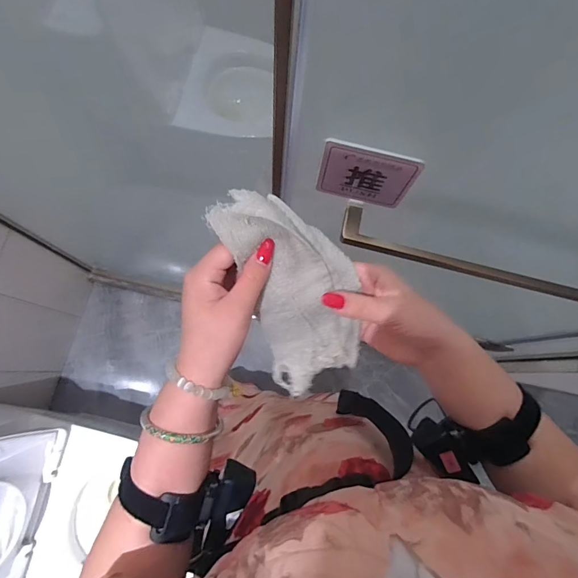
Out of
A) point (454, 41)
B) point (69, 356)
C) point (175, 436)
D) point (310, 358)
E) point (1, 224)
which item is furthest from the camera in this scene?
point (69, 356)

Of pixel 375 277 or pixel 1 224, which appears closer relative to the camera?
pixel 375 277

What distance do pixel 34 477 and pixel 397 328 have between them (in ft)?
3.19

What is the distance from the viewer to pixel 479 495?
0.773 feet

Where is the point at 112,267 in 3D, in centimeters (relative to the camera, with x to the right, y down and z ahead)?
(-61.9, -7.6, 137.4)

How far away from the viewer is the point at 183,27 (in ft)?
3.40

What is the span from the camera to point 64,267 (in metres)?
1.23

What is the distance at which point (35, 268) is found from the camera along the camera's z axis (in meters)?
1.12

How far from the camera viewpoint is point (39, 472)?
91.4 cm

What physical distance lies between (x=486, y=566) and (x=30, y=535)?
1091mm

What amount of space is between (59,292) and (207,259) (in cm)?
114.8

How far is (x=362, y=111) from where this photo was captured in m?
0.89

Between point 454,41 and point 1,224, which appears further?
point 1,224

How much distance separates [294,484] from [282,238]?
0.756ft

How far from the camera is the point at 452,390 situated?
13.51 inches

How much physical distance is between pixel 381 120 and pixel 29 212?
3.103ft

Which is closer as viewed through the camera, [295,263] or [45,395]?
[295,263]

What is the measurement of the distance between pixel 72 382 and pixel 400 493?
139.3 cm

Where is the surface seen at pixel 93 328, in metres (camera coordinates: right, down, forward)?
(-0.690, 0.138, 1.385)

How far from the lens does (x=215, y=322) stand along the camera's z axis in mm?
291

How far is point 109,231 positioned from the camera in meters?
1.29

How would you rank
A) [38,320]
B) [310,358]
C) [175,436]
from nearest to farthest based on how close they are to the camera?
[175,436], [310,358], [38,320]

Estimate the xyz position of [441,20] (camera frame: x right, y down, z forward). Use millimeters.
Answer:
(286, -505, 724)
